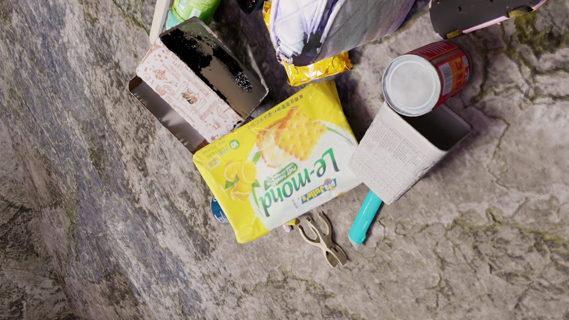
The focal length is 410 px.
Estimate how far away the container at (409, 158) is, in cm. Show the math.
Edges: (365, 185), (446, 105)
Real size ≈ 14.0 cm
Apparent size = √((446 − 365)² + (185 − 105)²) = 114 px
Distance from the camera = focal length × real size / apparent size = 410 × 14.0 / 114 = 50.4 cm
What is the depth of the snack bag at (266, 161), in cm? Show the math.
Edges: (216, 200), (349, 125)
Real size ≈ 22.4 cm
Apparent size = √((349 − 216)² + (200 − 125)²) = 153 px
Distance from the camera = focal length × real size / apparent size = 410 × 22.4 / 153 = 60.0 cm
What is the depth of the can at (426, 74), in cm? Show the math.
Edges: (384, 98), (469, 57)
Real size ≈ 10.4 cm
Apparent size = √((469 − 384)² + (98 − 57)²) = 94 px
Distance from the camera = focal length × real size / apparent size = 410 × 10.4 / 94 = 45.4 cm
